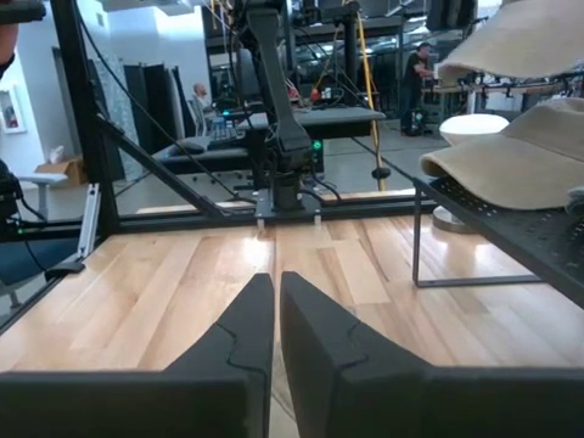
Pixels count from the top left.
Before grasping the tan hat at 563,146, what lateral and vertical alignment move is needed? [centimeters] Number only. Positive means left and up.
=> -25.2, 0.2
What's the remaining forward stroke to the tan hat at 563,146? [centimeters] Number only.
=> 22.4
